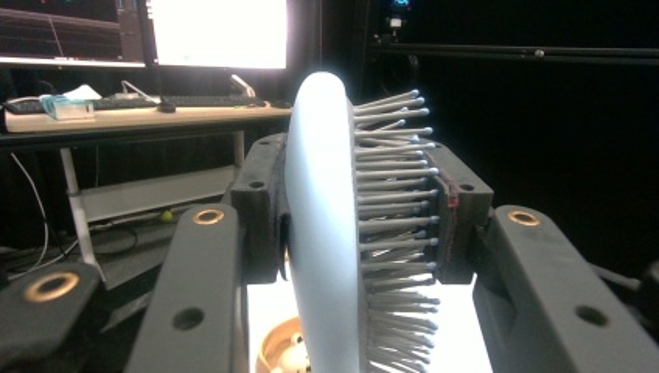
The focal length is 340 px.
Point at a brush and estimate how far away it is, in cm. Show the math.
Location: (373, 191)
Edge pixels: (291, 223), (437, 223)
Size in the image = 437 - 291 = 146 px
True size ≈ 3.9 cm
Distance from the camera = focal length * true size / size in the image = 340 * 3.9 / 146 = 9.1 cm
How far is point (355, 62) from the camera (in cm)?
148.7
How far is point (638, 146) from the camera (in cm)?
91.4
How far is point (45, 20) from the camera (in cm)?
116.6
